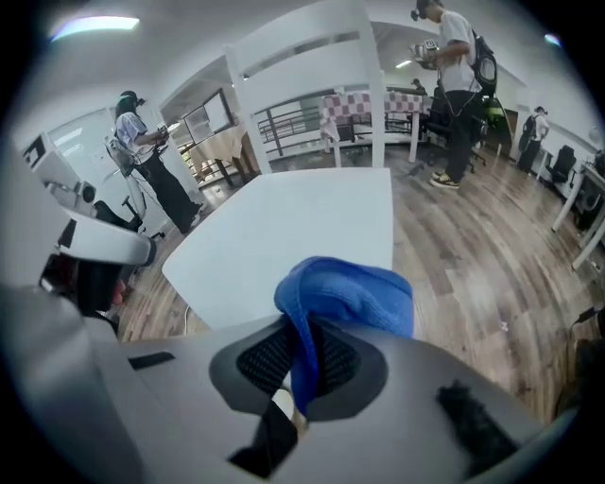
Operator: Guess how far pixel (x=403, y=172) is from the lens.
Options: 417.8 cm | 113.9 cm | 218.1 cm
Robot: 113.9 cm
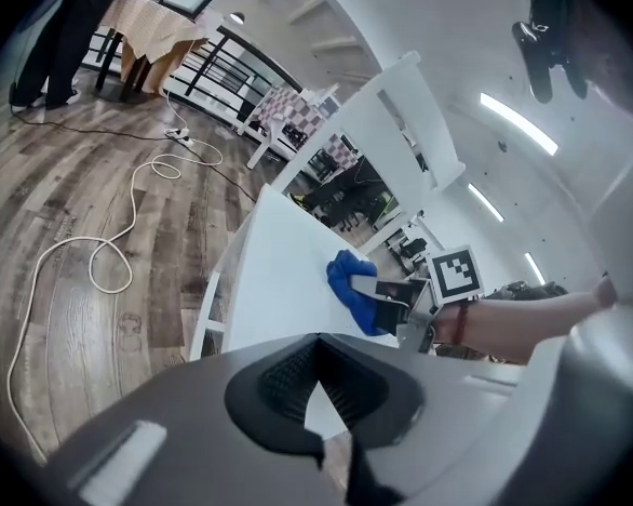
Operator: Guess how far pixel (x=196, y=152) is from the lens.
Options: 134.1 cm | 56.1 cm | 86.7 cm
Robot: 86.7 cm
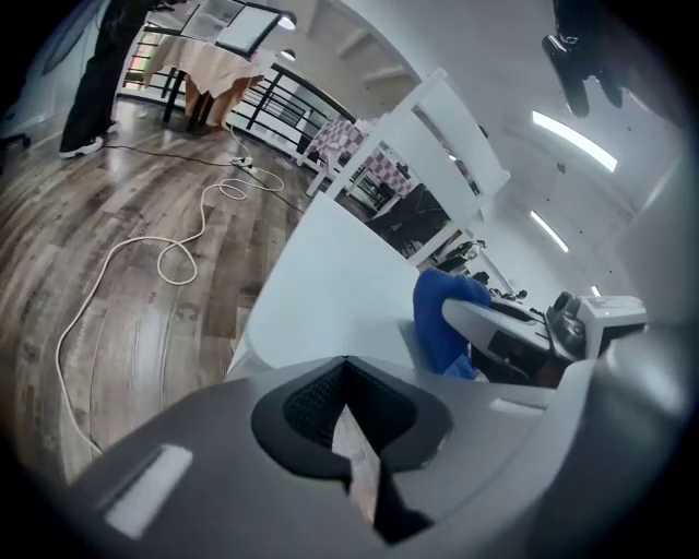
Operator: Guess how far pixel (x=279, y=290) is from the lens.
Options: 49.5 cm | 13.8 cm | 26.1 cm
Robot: 13.8 cm
